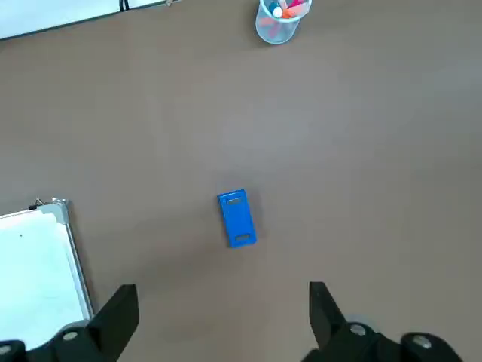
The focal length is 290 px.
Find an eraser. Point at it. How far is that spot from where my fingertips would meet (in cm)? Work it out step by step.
Where the fingertips would meet: at (226, 284), depth ≈ 15.6 cm
Eraser: at (237, 217), depth ≈ 56.4 cm
Ahead = object depth − fingertip depth = 56.4 − 15.6 = 40.8 cm
Right of the fingertips ≈ 0.0 cm
Down from the fingertips ≈ 1.3 cm
Straight-line distance = √(ahead² + right² + down²) = √(40.8² + 0.0² + 1.3²) = 40.8 cm
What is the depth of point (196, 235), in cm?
59.4
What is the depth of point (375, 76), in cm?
58.9
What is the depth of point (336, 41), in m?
0.583
